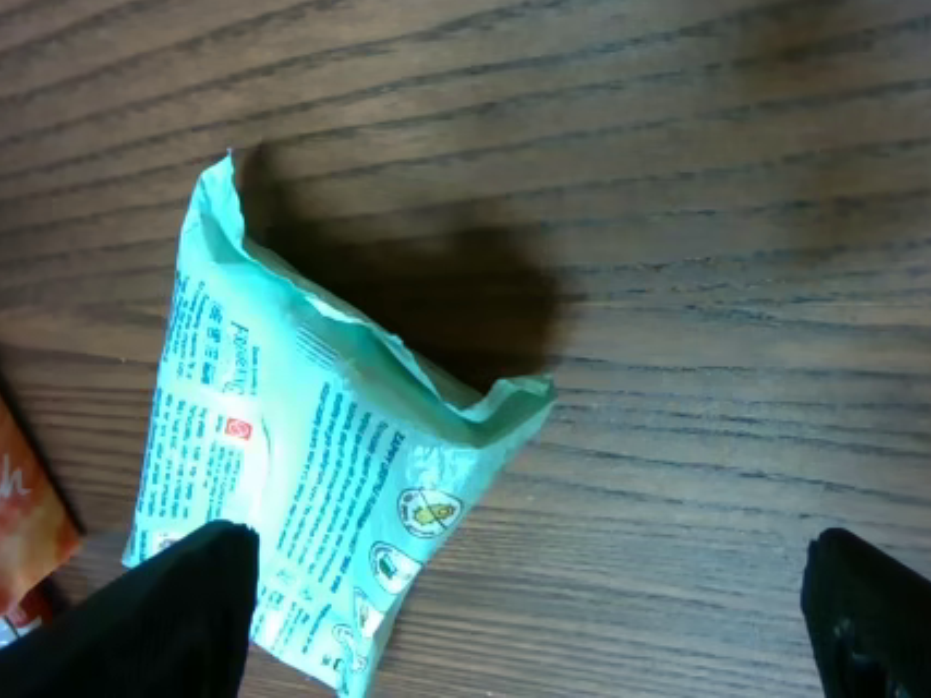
Is the packet at <325, 443> on the gripper's right or left side?
=> Left
Tell me how far into the scene the packet at <325, 443> sits, measured from the camera.
=> 13.3 cm
